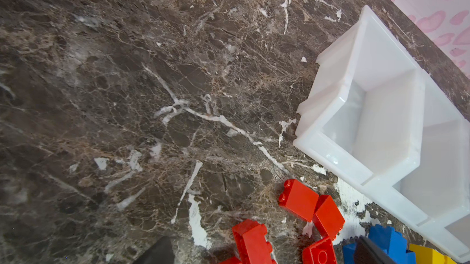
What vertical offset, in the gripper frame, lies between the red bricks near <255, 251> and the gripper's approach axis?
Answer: Move 69 millimeters down.
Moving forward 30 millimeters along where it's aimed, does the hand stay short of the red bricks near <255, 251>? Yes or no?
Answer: Yes.
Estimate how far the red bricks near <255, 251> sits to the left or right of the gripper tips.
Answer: 5 millimeters to the left.
